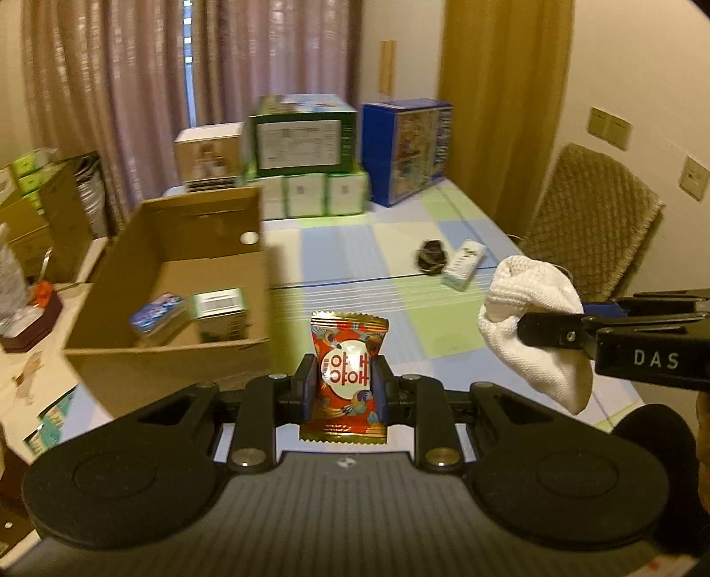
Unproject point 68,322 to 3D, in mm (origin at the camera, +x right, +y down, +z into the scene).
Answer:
(-857, 126, 754)

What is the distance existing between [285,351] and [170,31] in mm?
1579

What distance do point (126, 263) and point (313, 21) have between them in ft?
4.83

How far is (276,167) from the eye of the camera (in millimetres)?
615

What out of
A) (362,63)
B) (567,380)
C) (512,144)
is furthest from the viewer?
(362,63)

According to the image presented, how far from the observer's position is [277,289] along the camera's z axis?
51.5cm

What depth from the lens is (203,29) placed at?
3.522 feet

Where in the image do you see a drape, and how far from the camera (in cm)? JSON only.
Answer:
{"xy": [501, 88], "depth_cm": 79.6}

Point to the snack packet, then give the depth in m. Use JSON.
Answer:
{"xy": [348, 377], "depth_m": 0.132}

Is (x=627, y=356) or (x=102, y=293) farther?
(x=102, y=293)

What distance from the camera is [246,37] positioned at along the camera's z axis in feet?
3.88

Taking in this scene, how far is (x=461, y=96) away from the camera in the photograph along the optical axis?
2.615 ft

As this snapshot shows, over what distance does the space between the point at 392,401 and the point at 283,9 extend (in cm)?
165.4

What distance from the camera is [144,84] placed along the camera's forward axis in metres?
1.18

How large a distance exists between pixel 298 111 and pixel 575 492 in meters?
0.65

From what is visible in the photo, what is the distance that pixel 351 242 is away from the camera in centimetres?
62.4

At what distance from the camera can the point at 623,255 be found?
67.8 centimetres

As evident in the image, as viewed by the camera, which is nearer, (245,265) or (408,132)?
(245,265)

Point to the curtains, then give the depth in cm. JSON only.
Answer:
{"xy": [111, 88], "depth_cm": 110.4}

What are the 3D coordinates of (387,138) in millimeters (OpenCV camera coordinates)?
(85, -299, 645)

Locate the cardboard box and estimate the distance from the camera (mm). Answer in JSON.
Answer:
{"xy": [178, 275], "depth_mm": 525}

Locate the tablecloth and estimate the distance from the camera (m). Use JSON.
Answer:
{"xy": [399, 275], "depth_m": 0.554}

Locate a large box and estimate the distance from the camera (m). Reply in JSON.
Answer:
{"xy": [405, 150], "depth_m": 0.689}
